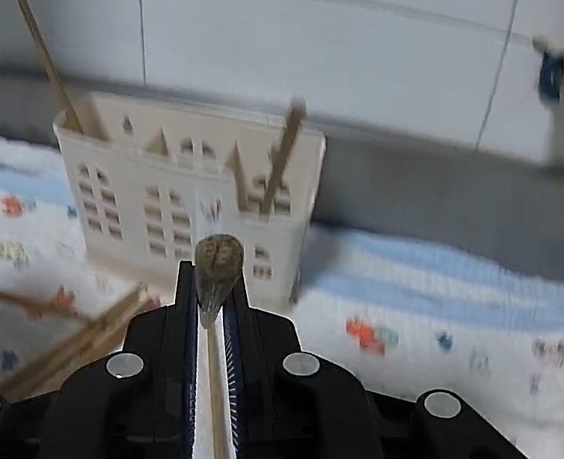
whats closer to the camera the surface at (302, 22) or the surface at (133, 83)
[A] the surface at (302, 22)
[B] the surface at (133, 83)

A

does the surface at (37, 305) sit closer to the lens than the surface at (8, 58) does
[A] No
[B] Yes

B

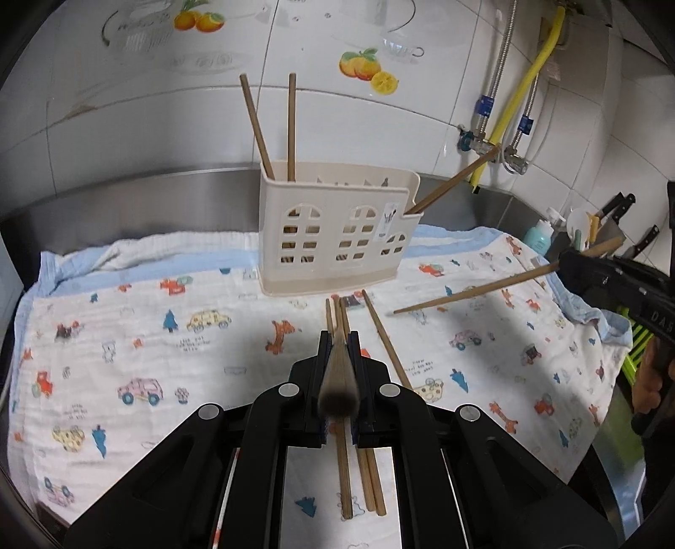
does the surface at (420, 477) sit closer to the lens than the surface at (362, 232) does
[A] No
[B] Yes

B

